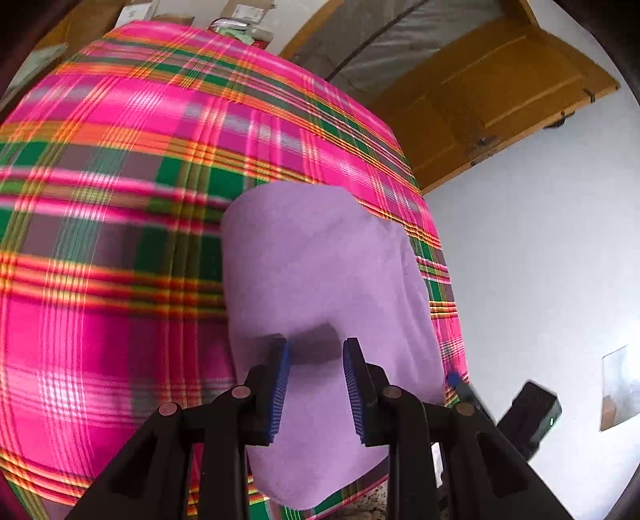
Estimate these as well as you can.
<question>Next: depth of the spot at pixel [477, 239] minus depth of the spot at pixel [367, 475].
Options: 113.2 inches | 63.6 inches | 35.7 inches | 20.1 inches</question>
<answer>35.7 inches</answer>
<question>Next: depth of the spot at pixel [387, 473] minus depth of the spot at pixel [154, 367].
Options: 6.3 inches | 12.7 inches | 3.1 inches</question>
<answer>3.1 inches</answer>
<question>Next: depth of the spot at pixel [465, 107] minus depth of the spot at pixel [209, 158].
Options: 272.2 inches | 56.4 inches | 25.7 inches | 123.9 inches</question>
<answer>25.7 inches</answer>
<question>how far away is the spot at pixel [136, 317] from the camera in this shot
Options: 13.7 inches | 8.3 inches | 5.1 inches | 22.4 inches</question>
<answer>5.1 inches</answer>
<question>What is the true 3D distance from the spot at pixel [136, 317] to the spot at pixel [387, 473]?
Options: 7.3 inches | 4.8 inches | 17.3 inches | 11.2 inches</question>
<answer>11.2 inches</answer>
